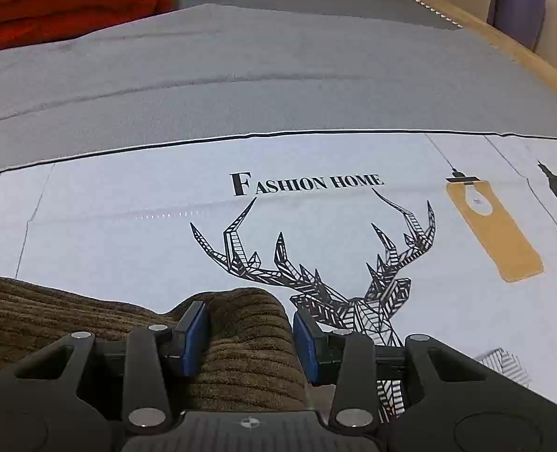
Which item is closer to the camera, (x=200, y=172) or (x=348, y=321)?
(x=348, y=321)

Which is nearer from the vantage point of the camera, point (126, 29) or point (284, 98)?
point (284, 98)

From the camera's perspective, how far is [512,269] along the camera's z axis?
0.770 feet

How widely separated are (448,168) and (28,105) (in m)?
0.495

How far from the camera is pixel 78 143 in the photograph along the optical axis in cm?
29.6

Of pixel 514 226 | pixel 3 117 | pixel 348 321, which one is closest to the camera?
pixel 348 321

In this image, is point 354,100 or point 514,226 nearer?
point 514,226

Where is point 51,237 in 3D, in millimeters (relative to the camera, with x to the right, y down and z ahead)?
(-166, 7, 220)

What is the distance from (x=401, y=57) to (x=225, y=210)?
1.484 ft

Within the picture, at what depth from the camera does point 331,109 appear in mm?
361

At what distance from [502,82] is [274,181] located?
0.554 metres

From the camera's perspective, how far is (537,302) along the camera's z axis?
0.214 m

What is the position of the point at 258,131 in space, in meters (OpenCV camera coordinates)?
(-0.018, -0.088, 0.321)

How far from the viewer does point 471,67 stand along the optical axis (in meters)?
0.550

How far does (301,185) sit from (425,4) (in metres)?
1.144

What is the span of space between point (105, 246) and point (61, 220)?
51 mm

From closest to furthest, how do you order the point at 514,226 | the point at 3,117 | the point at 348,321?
the point at 348,321 → the point at 514,226 → the point at 3,117

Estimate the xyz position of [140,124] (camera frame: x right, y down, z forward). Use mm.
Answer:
(-135, -103, 321)

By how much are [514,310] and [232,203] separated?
0.742 ft

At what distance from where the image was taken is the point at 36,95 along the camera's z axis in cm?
36.3

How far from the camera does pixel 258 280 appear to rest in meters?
0.213

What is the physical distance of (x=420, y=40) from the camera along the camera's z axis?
61.8 centimetres

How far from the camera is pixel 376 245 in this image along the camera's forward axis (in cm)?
24.0
